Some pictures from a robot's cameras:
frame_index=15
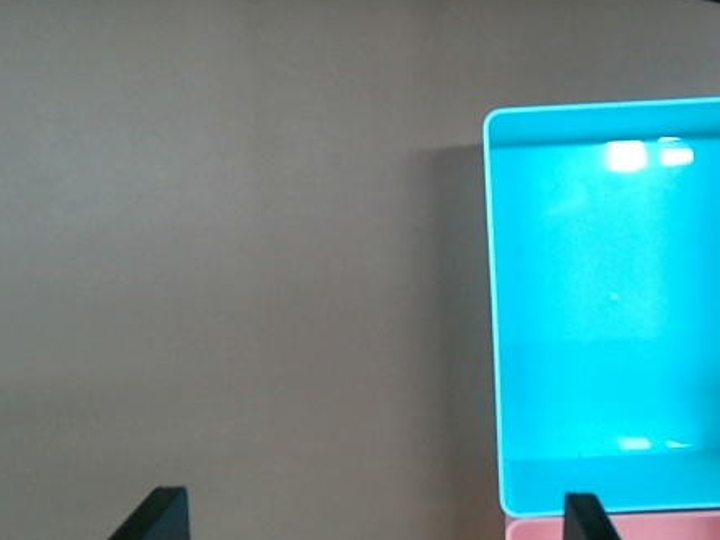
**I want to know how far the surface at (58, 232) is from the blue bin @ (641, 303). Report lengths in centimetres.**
54.9 cm

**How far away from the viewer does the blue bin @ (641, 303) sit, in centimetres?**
56.9 cm

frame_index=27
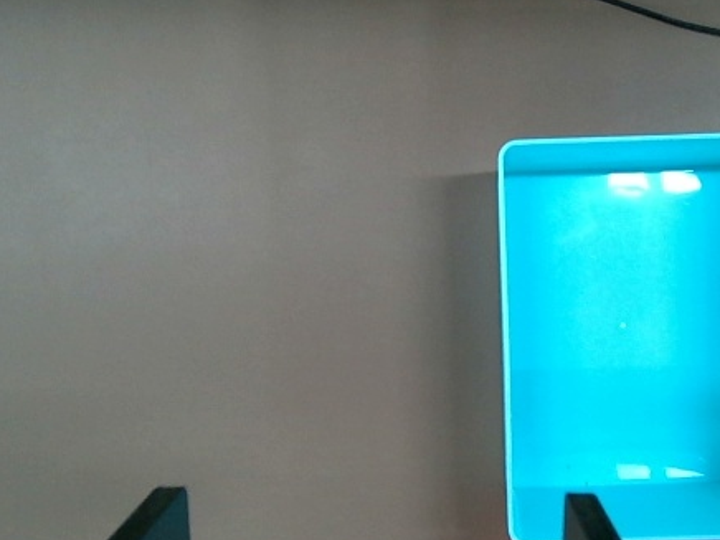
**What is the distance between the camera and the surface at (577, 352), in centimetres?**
57.9 cm

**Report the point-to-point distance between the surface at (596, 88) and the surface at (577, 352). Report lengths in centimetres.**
24.6 cm

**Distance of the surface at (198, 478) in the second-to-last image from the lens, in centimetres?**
62.4 cm

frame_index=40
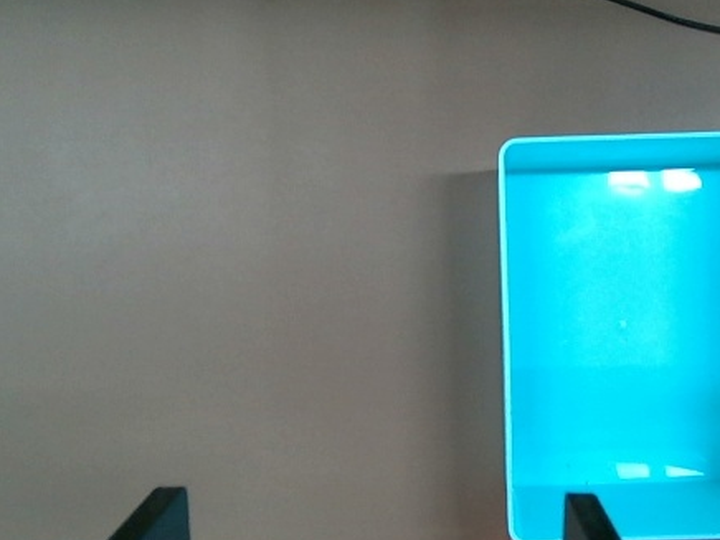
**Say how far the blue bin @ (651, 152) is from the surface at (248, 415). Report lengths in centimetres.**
43.2 cm

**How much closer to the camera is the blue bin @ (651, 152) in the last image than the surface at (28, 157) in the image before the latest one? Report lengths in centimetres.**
12.3 cm

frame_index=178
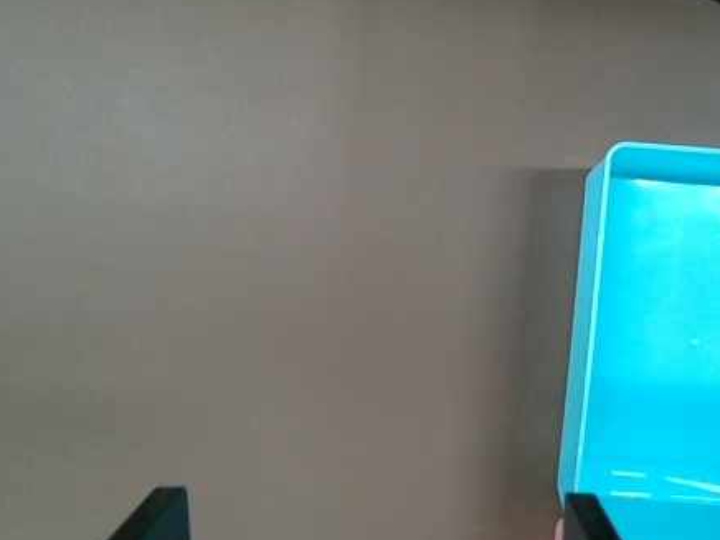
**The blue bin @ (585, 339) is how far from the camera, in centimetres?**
48.4 cm

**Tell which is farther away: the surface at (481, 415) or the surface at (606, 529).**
The surface at (481, 415)

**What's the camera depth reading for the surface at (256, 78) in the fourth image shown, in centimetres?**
58.3 cm

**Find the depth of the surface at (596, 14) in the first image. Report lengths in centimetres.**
56.2 cm

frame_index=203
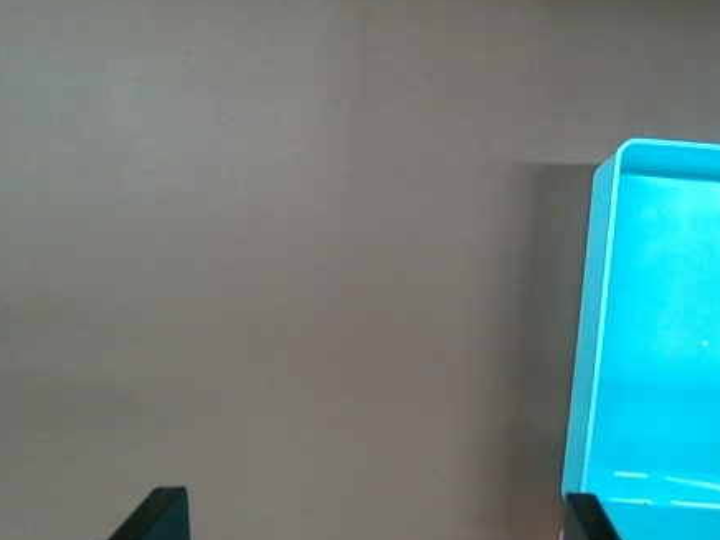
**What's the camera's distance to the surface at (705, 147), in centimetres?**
42.6 cm

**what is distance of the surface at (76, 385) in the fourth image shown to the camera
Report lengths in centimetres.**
61.9 cm

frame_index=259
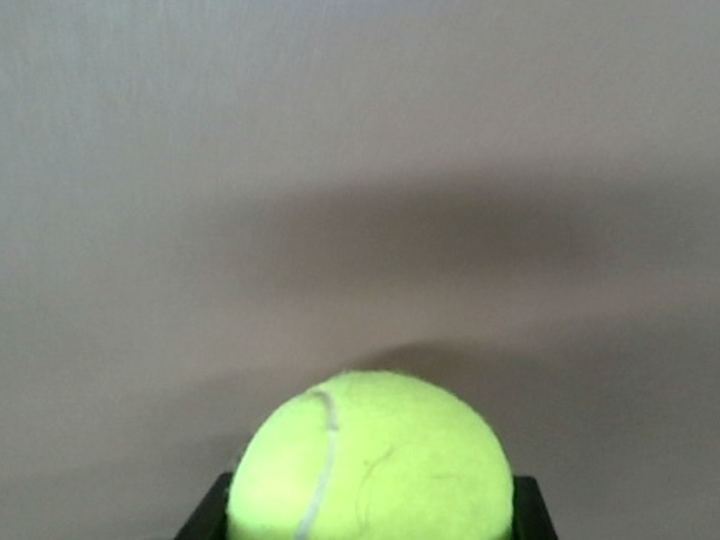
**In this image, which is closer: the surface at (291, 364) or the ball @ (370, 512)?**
The ball @ (370, 512)

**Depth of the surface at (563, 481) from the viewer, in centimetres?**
18.7 cm

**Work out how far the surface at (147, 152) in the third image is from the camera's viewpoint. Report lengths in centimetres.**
62.0 cm

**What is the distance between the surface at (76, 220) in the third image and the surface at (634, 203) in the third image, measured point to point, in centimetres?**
52.3 cm

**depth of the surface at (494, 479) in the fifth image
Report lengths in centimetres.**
56.3 cm

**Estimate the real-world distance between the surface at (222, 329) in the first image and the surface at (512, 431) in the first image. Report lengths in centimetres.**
28.9 cm

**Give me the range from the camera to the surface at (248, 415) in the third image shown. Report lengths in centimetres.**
61.5 cm

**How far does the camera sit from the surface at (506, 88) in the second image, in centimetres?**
58.2 cm

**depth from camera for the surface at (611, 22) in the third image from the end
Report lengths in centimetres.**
54.3 cm

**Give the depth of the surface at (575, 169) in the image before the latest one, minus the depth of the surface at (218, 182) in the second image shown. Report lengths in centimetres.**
-8.1 cm

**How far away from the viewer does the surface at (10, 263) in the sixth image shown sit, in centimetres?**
17.0 cm

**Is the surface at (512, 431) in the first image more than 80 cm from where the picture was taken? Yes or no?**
No

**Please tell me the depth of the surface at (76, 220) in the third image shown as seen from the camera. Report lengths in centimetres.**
62.9 cm

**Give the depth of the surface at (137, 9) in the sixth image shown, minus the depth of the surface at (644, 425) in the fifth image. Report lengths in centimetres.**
-38.7 cm

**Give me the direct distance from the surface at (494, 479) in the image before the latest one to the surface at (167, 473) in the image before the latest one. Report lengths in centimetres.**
29.6 cm

